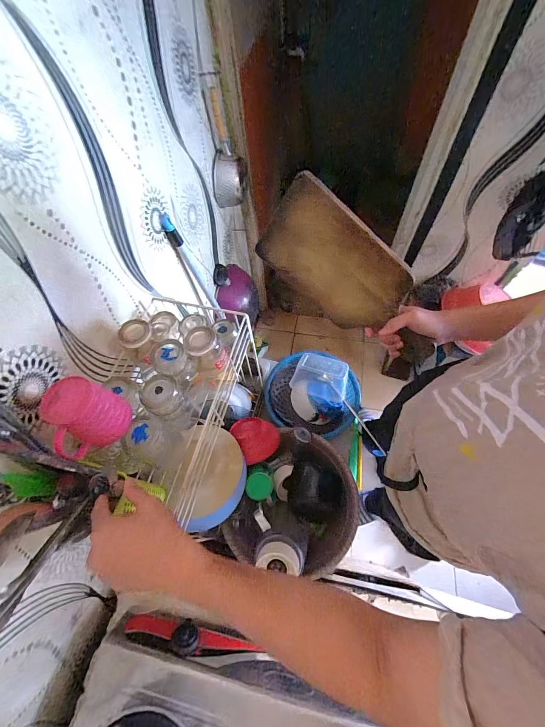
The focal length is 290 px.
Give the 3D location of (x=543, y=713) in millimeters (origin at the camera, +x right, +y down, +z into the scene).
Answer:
(147, 190, 158)

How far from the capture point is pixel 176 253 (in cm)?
74.7

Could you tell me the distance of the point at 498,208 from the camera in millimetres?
961

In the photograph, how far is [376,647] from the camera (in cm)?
26.5

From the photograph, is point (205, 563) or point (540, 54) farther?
point (540, 54)

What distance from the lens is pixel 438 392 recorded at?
402 mm

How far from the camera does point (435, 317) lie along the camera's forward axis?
1.534ft

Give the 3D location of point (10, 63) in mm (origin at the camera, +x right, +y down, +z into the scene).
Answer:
(-300, -343, 335)

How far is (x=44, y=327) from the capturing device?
1.409 ft

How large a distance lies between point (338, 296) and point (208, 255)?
1.952 ft

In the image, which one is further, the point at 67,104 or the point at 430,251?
the point at 430,251

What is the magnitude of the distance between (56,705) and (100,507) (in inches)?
22.50

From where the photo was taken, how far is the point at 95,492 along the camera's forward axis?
0.389m

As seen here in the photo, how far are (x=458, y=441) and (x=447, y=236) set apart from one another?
1054 mm

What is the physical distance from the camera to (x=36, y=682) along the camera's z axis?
19.99 inches

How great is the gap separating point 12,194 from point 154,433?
14.66 inches

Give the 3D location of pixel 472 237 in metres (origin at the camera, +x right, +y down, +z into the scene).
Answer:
(0.734, -0.463, 1.069)

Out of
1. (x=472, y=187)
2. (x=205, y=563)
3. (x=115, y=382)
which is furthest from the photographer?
(x=472, y=187)

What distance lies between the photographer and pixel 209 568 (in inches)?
11.80

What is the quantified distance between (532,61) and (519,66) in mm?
24

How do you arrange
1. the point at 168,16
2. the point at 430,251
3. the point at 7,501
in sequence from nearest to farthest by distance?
the point at 7,501 → the point at 168,16 → the point at 430,251

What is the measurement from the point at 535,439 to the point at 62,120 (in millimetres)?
651

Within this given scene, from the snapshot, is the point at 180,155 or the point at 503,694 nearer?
the point at 503,694
